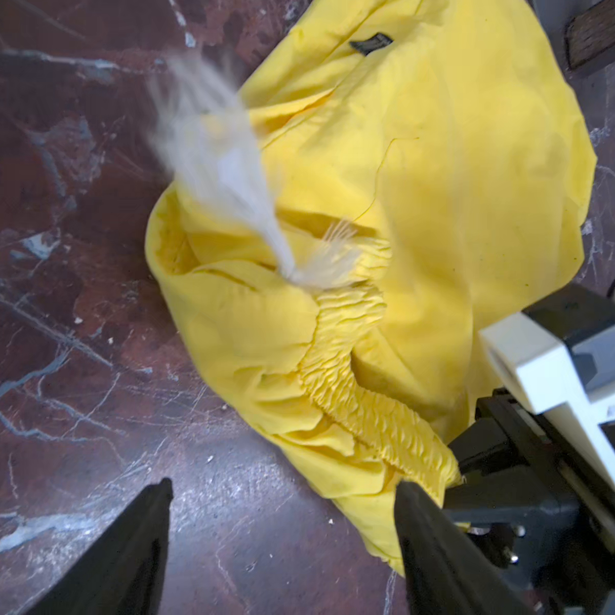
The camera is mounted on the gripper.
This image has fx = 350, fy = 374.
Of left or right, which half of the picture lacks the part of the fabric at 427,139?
left
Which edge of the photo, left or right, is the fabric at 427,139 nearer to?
right
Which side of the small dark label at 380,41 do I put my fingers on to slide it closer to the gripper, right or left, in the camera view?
right
